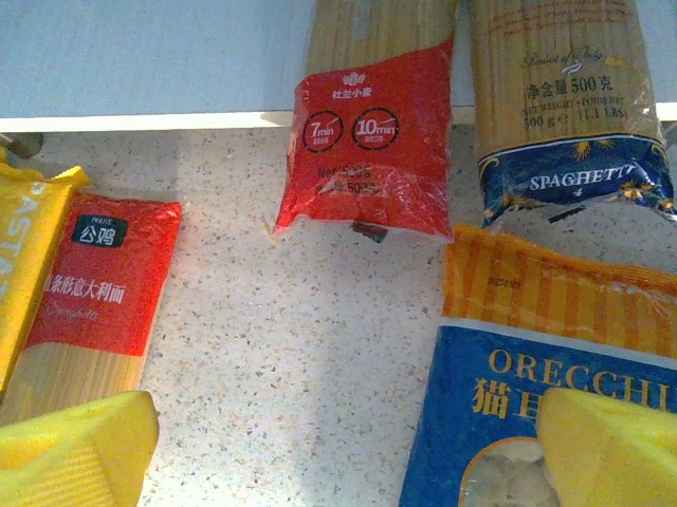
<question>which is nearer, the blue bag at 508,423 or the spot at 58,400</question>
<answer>The blue bag at 508,423.</answer>
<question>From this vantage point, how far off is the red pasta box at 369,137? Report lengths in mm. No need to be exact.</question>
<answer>~184mm.</answer>
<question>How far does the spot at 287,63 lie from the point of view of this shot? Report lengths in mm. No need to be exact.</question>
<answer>~241mm.</answer>
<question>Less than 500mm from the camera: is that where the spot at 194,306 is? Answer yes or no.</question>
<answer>Yes.</answer>
